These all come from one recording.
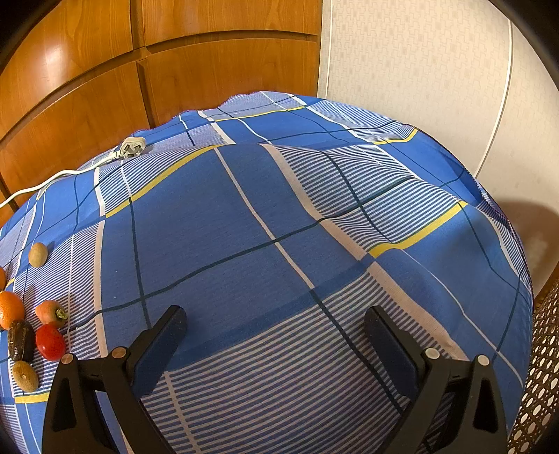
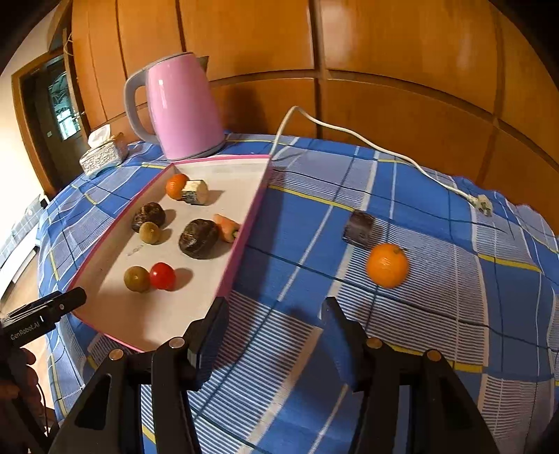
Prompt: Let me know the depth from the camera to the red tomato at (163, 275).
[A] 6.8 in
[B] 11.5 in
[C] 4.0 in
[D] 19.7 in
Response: [A] 6.8 in

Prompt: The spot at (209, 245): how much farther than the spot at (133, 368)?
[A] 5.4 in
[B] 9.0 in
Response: [A] 5.4 in

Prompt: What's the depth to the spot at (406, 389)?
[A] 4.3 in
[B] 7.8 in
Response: [A] 4.3 in

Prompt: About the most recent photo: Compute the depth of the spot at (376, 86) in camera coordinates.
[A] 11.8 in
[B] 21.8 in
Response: [A] 11.8 in

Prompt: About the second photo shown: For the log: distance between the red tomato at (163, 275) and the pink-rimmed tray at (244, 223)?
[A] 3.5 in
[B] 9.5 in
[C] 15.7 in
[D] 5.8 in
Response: [A] 3.5 in

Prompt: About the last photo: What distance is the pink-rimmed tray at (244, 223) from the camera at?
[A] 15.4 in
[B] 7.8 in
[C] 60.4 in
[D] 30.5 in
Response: [B] 7.8 in

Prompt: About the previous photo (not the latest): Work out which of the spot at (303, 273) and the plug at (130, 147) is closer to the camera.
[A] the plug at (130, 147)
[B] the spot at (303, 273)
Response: [B] the spot at (303, 273)

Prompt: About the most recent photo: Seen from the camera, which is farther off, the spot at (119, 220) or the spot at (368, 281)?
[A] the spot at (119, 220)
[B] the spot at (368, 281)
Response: [A] the spot at (119, 220)

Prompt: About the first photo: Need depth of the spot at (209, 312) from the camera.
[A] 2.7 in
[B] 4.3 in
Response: [B] 4.3 in

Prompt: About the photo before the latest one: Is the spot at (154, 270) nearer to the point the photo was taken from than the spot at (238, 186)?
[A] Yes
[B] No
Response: [A] Yes

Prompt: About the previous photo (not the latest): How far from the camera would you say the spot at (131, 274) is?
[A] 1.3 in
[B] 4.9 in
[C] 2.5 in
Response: [B] 4.9 in

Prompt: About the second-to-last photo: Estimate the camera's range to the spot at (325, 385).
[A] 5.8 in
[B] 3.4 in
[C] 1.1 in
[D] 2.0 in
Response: [B] 3.4 in

